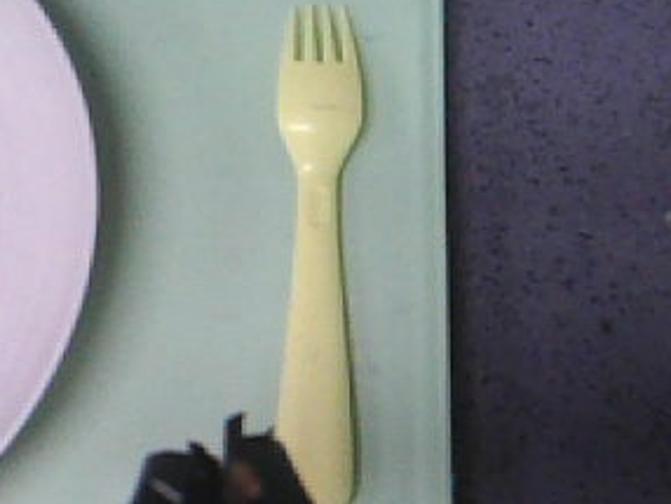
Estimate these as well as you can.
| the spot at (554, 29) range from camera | 0.37 m |
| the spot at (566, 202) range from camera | 0.35 m |
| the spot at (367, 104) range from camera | 0.36 m |
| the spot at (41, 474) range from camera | 0.33 m |
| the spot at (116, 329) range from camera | 0.34 m |
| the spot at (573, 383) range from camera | 0.34 m |
